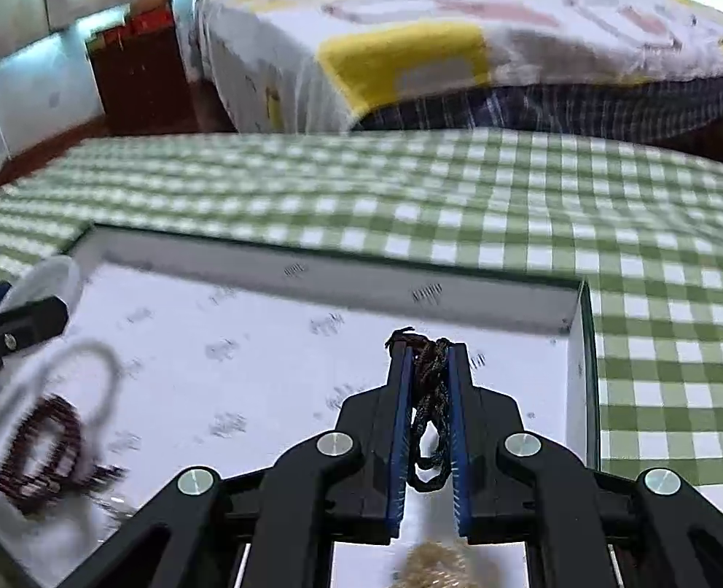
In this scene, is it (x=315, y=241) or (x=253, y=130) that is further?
(x=253, y=130)

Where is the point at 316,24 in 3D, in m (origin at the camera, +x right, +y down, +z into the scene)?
(-0.075, -0.370, 0.546)

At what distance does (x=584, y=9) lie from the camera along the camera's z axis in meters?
0.672

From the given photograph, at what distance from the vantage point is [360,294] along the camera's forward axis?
23.8 centimetres

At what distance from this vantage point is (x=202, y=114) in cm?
200.0

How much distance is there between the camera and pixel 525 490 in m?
0.070

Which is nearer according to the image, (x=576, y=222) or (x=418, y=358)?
(x=418, y=358)

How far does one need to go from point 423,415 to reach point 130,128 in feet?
7.426

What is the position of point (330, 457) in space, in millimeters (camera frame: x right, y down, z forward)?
(-6, 30, 79)

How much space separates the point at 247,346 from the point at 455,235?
14.1 cm

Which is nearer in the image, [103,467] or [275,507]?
[275,507]

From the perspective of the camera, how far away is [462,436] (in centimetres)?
8.4

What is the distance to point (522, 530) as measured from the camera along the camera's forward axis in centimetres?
6.6

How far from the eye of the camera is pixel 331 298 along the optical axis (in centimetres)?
24.8

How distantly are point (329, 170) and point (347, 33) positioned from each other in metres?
0.227

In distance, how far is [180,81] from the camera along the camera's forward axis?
185.1 cm

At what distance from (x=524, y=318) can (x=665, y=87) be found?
765 millimetres
